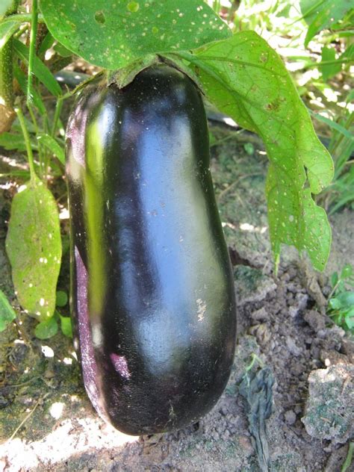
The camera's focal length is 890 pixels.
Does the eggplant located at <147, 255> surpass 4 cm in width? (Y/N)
Y

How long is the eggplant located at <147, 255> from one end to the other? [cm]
19.0 cm

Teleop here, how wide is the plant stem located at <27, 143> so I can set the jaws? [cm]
0.3 cm

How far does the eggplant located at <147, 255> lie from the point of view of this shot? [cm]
46.7 cm

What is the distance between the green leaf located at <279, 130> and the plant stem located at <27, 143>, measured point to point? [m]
0.155 m

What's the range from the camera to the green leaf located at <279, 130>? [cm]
48.6 cm

